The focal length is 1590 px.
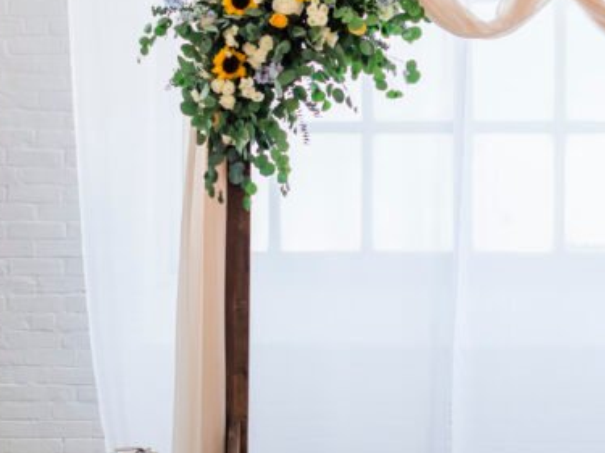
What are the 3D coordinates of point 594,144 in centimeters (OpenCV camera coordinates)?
(104, -29, 560)

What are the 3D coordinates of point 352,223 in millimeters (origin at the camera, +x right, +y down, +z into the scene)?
(175, -11, 5551)

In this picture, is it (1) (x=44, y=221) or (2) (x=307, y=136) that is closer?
(2) (x=307, y=136)

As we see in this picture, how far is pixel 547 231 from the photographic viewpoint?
18.5ft

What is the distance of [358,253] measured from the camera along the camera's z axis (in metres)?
5.49

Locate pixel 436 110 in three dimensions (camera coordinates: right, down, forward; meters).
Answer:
(0.46, -0.40, 5.42)

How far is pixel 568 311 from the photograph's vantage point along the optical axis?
18.3 feet

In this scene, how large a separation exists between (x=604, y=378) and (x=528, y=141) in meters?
0.88

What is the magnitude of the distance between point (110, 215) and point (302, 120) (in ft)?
2.63

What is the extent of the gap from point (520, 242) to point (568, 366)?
473 mm

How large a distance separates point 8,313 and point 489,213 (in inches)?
71.7

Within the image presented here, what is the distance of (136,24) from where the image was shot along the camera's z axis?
5.59 metres

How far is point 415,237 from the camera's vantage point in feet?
17.8

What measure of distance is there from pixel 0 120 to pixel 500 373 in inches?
81.2

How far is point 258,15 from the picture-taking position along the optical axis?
486cm

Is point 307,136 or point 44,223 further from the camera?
point 44,223

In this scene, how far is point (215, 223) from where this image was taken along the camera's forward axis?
17.4 feet

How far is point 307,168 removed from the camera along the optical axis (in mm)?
5582

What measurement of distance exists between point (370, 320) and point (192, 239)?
0.68 meters

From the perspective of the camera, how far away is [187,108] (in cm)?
492
